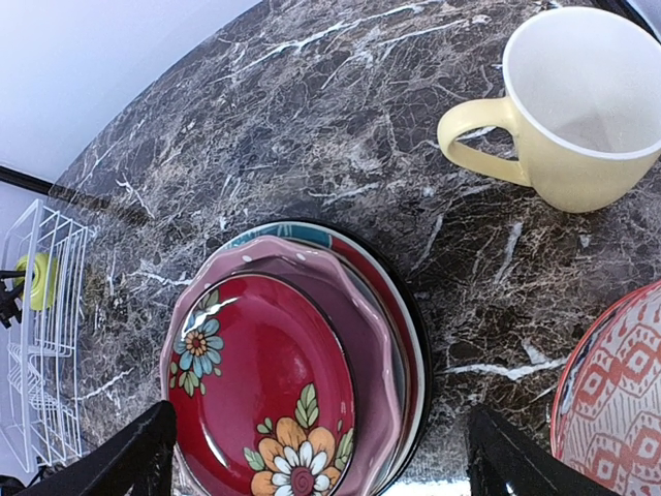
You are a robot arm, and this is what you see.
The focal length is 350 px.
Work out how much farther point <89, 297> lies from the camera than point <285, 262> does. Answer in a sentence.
Depth difference is 25.8 centimetres.
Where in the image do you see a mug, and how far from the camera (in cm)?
<589, 124>, 16.8 centimetres
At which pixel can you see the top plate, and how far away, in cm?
<264, 382>, 20.4 centimetres
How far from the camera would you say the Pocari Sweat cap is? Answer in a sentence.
I can't spot any Pocari Sweat cap.
